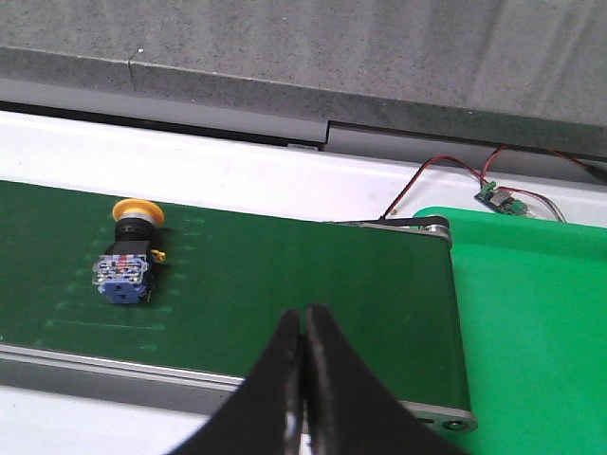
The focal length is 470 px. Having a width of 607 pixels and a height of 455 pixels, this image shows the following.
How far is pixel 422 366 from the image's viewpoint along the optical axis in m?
0.317

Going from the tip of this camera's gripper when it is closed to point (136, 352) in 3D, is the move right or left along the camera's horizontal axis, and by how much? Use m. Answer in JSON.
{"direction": "left", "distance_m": 0.111}

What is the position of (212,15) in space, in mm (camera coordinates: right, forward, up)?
(-113, 605, 259)

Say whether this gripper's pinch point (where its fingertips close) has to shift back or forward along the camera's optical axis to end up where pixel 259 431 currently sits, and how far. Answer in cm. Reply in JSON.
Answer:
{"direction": "back", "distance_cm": 5.2}

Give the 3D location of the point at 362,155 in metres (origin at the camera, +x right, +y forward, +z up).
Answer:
(0.078, 0.581, 0.075)

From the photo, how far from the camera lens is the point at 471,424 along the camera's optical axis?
0.298 meters

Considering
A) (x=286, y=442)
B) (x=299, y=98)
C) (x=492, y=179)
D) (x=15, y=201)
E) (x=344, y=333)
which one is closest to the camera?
(x=286, y=442)

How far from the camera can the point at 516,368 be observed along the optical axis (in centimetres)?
38.9

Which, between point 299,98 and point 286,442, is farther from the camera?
point 299,98

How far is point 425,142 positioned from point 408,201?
0.268 feet

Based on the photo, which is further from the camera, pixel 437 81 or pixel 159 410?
pixel 437 81

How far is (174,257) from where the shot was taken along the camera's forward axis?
36.5cm

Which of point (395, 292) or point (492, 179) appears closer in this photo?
point (395, 292)

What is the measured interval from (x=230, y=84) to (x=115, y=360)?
31.8 cm

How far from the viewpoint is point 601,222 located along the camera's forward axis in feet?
1.722

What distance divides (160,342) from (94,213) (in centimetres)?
13.7

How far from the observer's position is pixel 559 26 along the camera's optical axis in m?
0.671

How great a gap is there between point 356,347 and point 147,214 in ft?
0.613

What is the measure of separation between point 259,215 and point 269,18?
333 mm

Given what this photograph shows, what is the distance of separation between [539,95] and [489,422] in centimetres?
36.2

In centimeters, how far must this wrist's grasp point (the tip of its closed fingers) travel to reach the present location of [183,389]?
23.0

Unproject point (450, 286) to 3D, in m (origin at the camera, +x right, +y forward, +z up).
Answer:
(0.116, 0.364, -0.055)

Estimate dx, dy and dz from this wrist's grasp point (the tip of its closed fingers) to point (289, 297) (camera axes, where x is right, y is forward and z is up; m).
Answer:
(-0.011, 0.232, -0.028)

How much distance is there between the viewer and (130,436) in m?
0.333

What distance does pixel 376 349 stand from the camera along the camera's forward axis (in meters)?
0.324

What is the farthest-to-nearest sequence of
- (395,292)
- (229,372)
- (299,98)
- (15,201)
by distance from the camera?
1. (299,98)
2. (15,201)
3. (395,292)
4. (229,372)

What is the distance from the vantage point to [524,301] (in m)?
0.437
